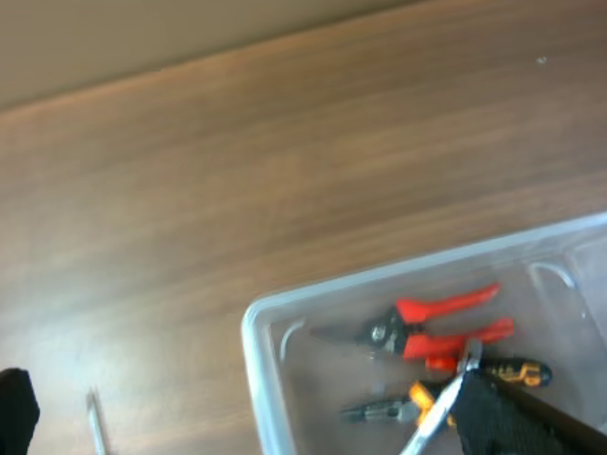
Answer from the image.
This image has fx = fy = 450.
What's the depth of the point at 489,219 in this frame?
About 44.5 cm.
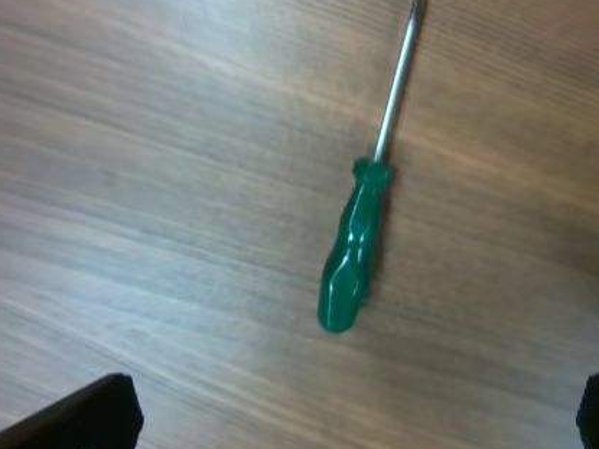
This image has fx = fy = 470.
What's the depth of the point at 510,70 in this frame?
About 16.7 cm.
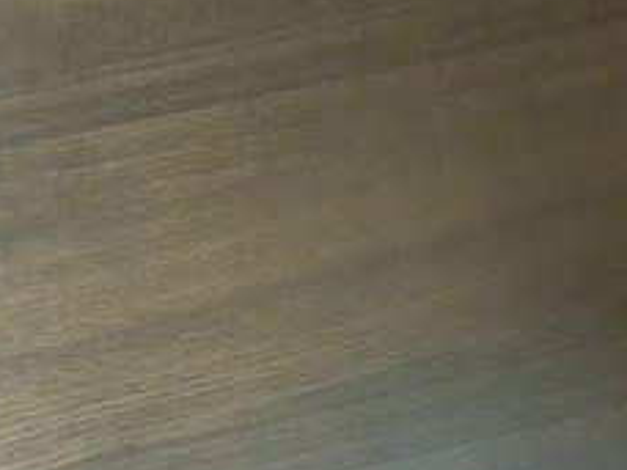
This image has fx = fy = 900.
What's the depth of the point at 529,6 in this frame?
About 44.8 cm.
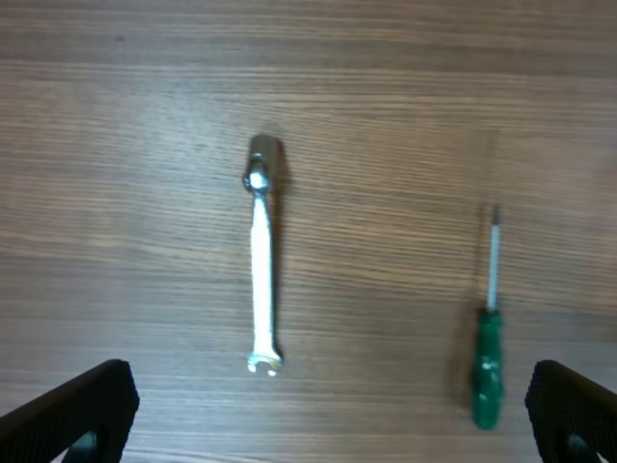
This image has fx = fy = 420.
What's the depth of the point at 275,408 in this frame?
About 26.4 cm.
